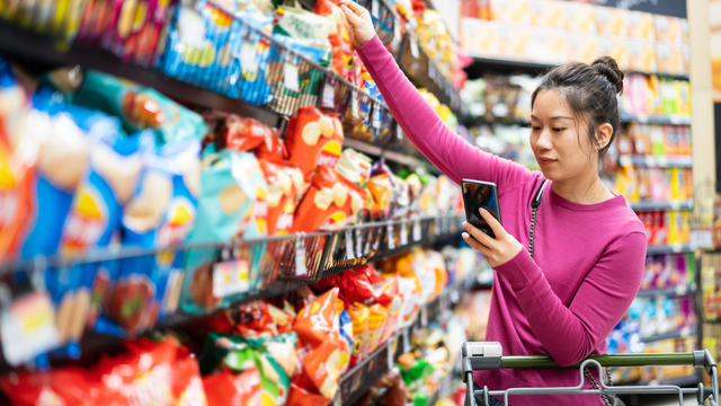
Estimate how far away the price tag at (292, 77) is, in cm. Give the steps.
Edges: (290, 62), (292, 91)
Actual size ≈ 5.6 cm
Size in the image = √((292 - 290)² + (91 - 62)²) = 29 px
Focal length ≈ 620 px
Distance from the camera = focal length × actual size / size in the image = 620 × 5.6 / 29 = 119.7 cm
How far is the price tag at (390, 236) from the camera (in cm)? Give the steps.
Edges: (390, 224), (391, 249)
Actual size ≈ 7.9 cm
Size in the image = √((391 - 390)² + (249 - 224)²) = 25 px
Distance from the camera = focal length × actual size / size in the image = 620 × 7.9 / 25 = 195.9 cm
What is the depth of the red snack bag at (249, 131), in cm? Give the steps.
Edges: (222, 127), (277, 138)
Actual size ≈ 10.2 cm
Size in the image = √((277 - 222)² + (138 - 127)²) = 56 px
Distance from the camera = focal length × actual size / size in the image = 620 × 10.2 / 56 = 112.9 cm
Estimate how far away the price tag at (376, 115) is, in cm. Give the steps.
Edges: (377, 101), (375, 129)
Actual size ≈ 8.5 cm
Size in the image = √((377 - 375)² + (129 - 101)²) = 28 px
Distance from the camera = focal length × actual size / size in the image = 620 × 8.5 / 28 = 188.2 cm
